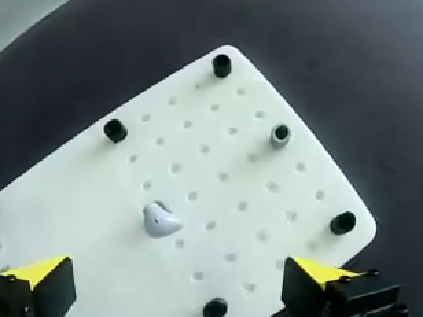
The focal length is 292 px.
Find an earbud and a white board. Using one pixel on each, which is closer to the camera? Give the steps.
Earbud: pixel (161, 221), depth ≈ 12.8 cm
White board: pixel (239, 177), depth ≈ 16.3 cm
Compare the depths: 12.8 < 16.3
Answer: earbud
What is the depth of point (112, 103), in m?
0.20
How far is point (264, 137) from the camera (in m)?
0.17
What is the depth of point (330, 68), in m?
0.18
